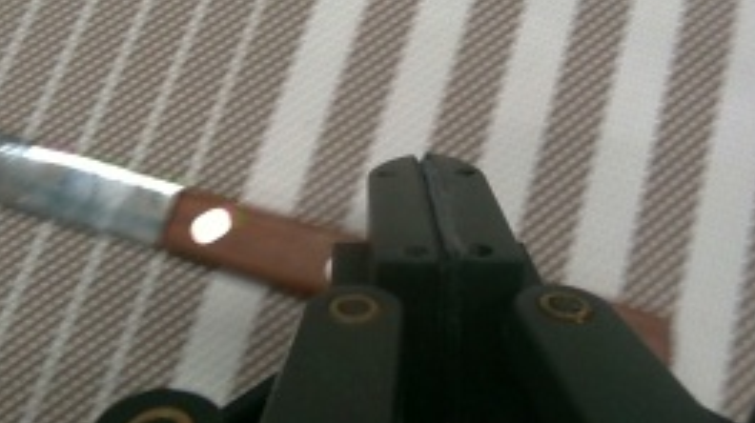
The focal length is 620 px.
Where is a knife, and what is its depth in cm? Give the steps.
Location: (87, 192)
Edge pixels: (45, 216), (64, 153)
Span in the image = √((64 − 45)² + (216 − 153)²) = 66 px
Real span ≈ 1.4 cm
Distance from the camera = focal length × real span / span in the image = 620 × 1.4 / 66 = 13.2 cm
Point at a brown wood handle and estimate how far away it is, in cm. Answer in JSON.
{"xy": [273, 250], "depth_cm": 11.7}
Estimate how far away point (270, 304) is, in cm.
12.5
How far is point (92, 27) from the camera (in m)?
0.143
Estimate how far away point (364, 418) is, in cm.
5.4
